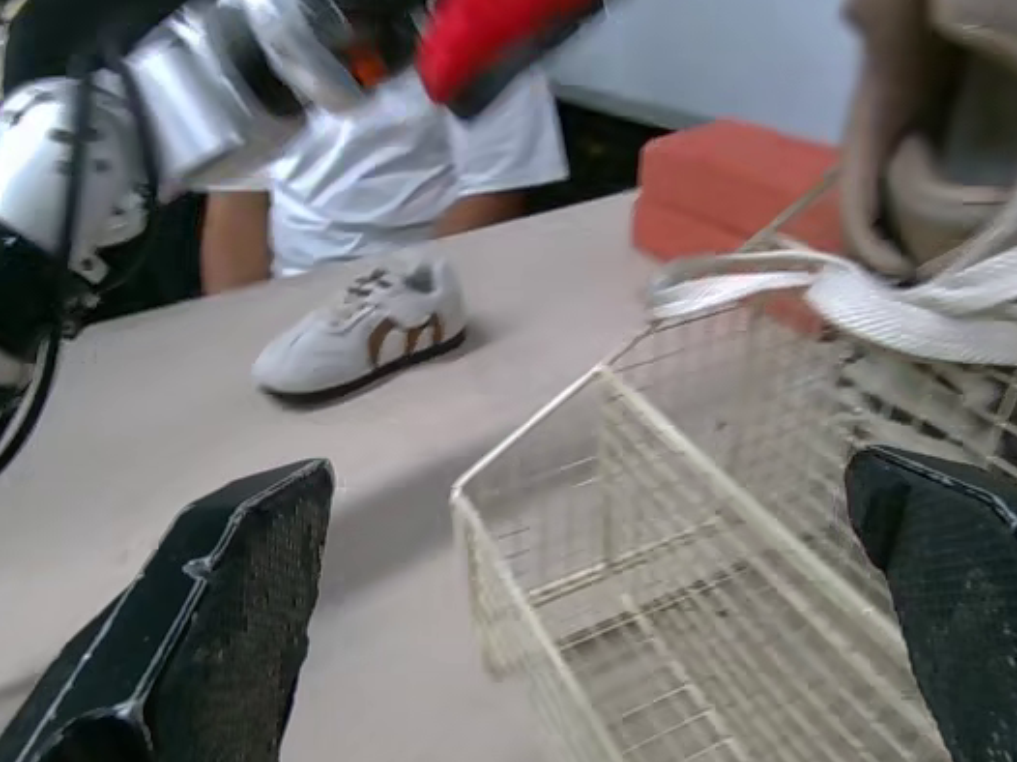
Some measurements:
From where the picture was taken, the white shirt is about 92.7 cm away.
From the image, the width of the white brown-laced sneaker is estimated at 6.0 cm.
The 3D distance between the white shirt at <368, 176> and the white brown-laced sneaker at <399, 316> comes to 48.4 cm.
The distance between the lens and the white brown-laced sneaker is 51.0 cm.
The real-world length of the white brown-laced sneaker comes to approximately 15.1 cm.
